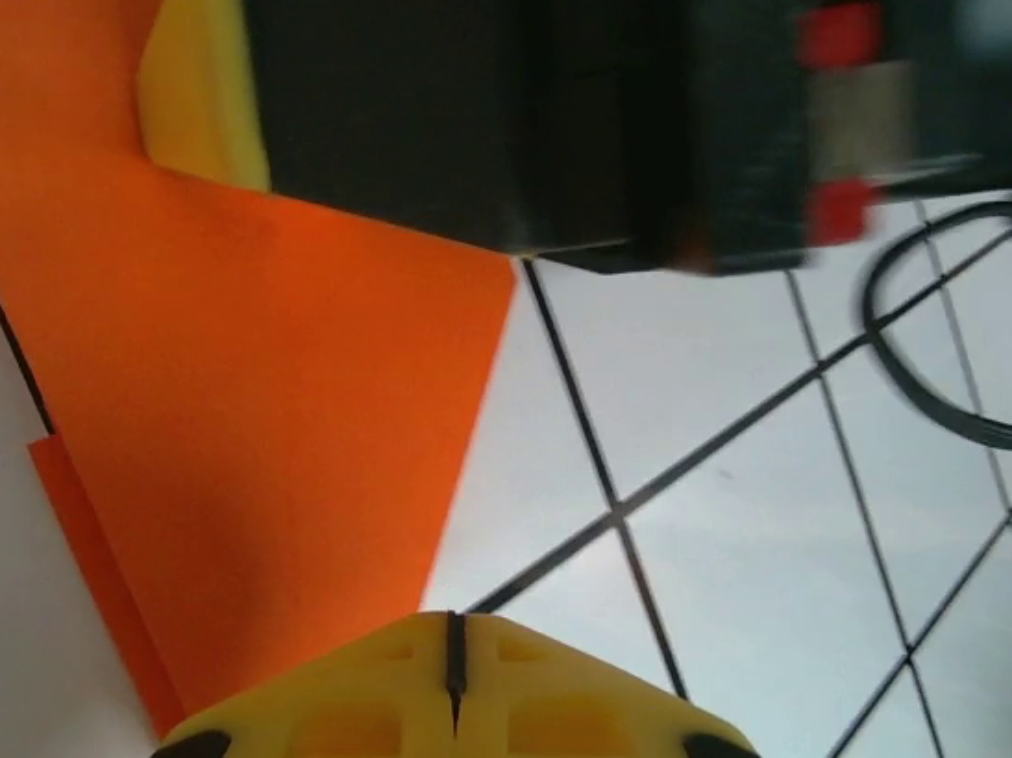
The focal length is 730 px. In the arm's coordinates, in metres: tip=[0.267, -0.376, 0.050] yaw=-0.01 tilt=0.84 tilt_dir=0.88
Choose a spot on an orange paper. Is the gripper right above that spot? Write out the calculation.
Orange paper: pixel (261, 366)
Spot straight below the gripper: (317, 611)
Error right in the picture ~ -0.012 m
Error up in the picture ~ 0.043 m
Picture right, in the arm's axes = (cos(yaw), sin(yaw)) = (cos(-0.01), sin(-0.01)) = (1.000, -0.010)
Picture up, in the arm's axes = (-sin(yaw), cos(yaw)) = (0.010, 1.000)
Move = error right * picture right + error up * picture up = -0.012 * (1.000, -0.010) + 0.043 * (0.010, 1.000) = (-0.012, 0.043) m
New position = tip + move = (0.267, -0.376) + (-0.012, 0.043) = (0.255, -0.333) m
Length of the move = sqrt((-0.012)**2 + 0.043**2) = 0.045 m
Lined up (within 0.02 m)? 0.045 >= 0.02, so no
